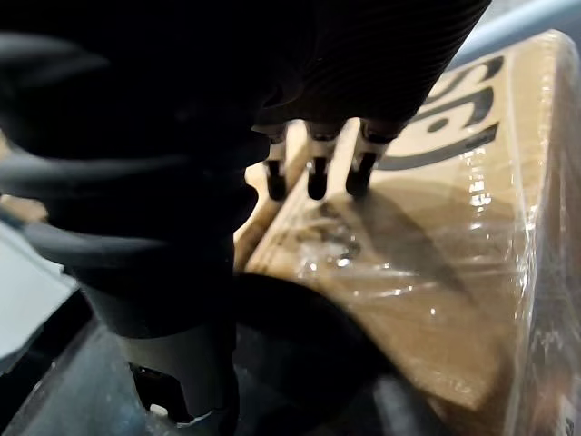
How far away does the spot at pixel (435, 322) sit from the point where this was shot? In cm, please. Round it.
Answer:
approximately 11 centimeters
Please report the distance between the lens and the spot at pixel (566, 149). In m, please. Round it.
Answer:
approximately 0.14 meters
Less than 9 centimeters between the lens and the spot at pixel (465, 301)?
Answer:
no
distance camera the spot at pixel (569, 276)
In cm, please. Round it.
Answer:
approximately 10 centimeters
